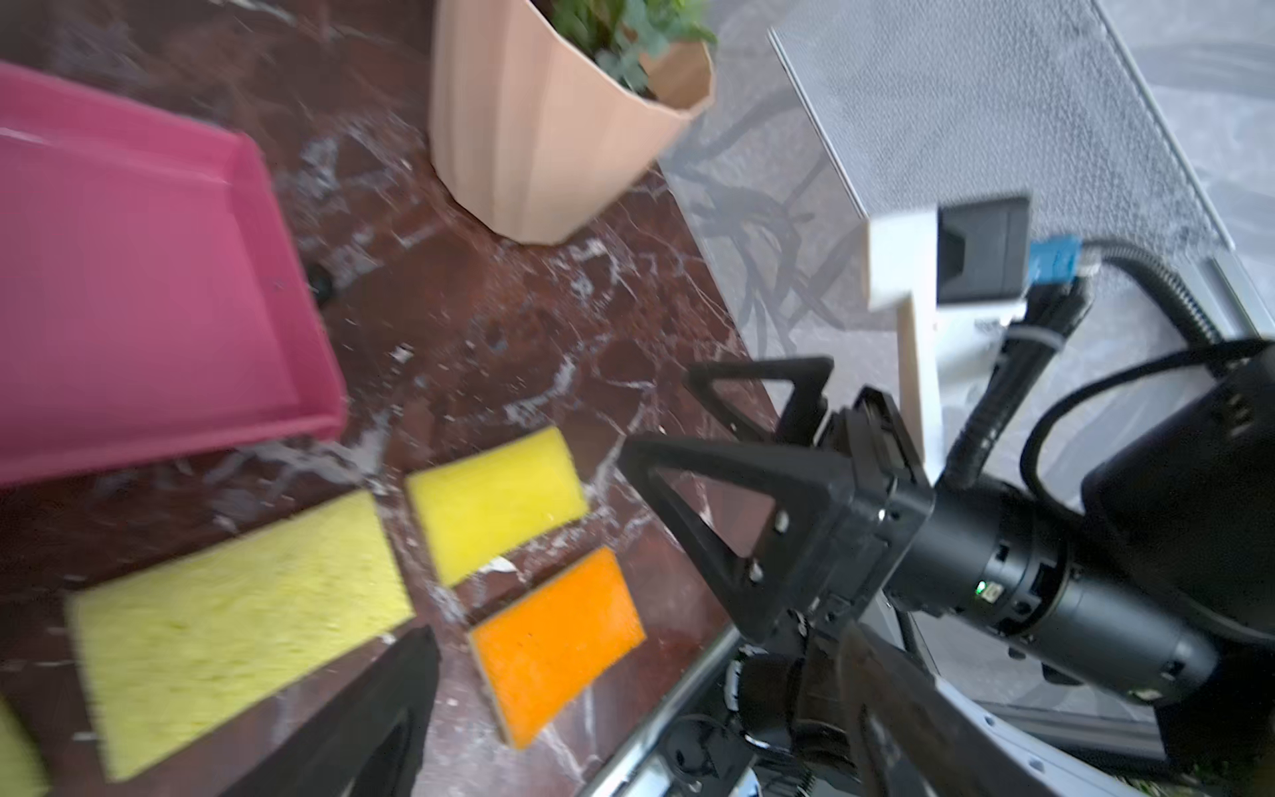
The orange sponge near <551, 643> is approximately 2.8 inches in width.
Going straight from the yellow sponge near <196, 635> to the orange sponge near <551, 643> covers 7.3 inches.
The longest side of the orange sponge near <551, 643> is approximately 4.5 inches.
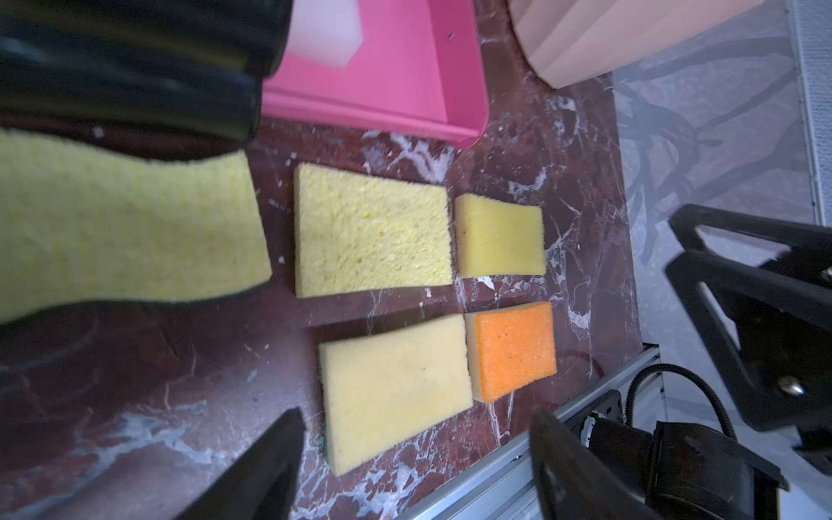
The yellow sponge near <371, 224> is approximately 2.9 inches in width.
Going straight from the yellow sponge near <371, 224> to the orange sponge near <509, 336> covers 6.5 inches.
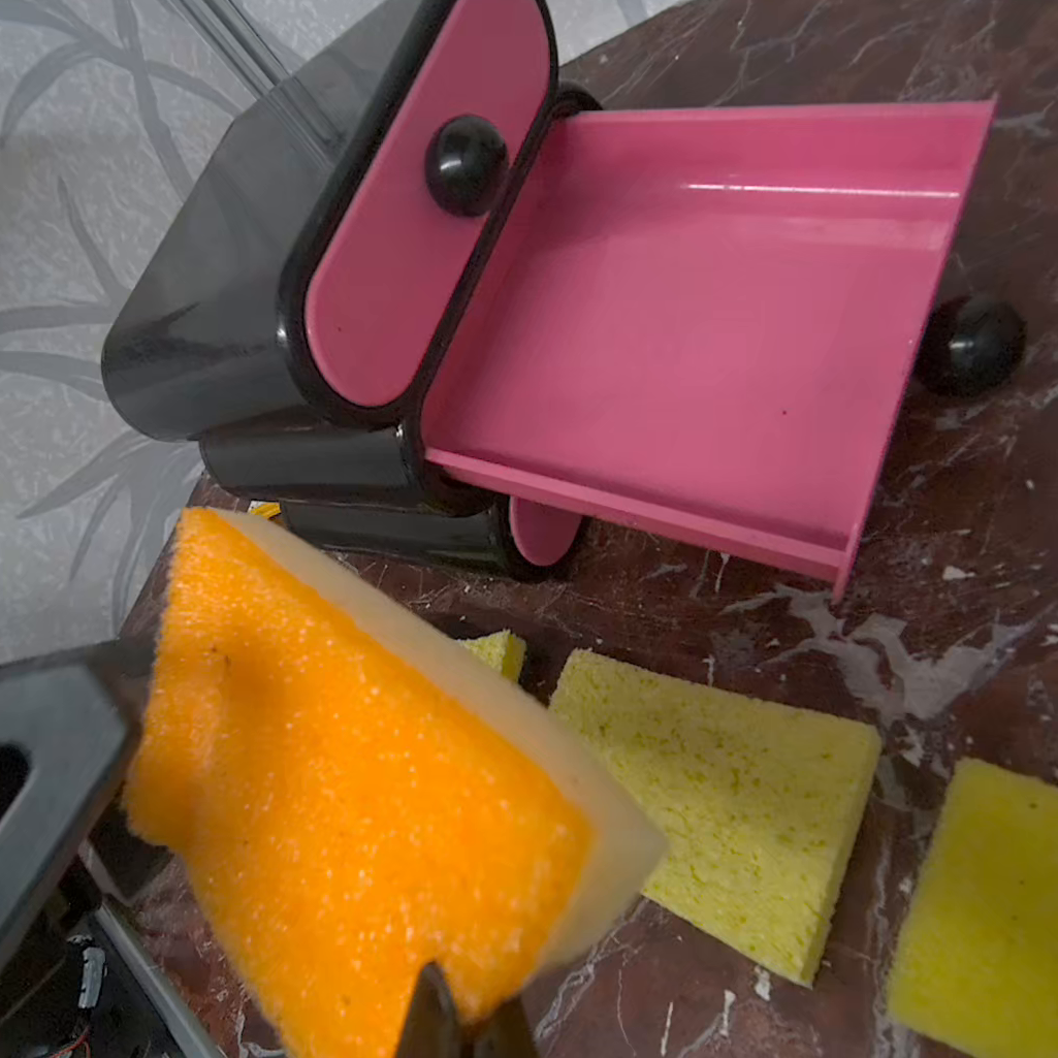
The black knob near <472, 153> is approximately 1.1 inches in width.
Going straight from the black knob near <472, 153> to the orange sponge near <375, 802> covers 8.9 inches.
